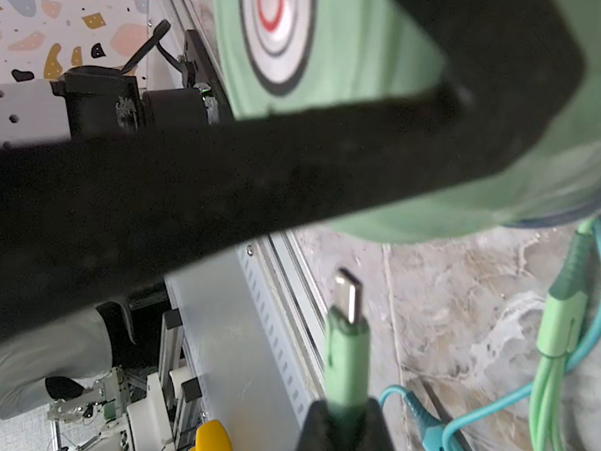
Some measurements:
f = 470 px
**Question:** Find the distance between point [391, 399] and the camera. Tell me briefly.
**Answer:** Point [391, 399] sits 28.2 cm from the camera.

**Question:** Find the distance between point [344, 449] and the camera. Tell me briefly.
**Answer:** Point [344, 449] sits 8.6 cm from the camera.

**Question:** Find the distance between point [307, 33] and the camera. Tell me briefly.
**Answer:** Point [307, 33] sits 6.1 cm from the camera.

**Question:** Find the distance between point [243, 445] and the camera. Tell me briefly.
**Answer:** Point [243, 445] sits 59.7 cm from the camera.

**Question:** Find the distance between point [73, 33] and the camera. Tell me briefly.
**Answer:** Point [73, 33] sits 68.3 cm from the camera.

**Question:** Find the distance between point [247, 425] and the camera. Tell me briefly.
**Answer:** Point [247, 425] sits 56.6 cm from the camera.

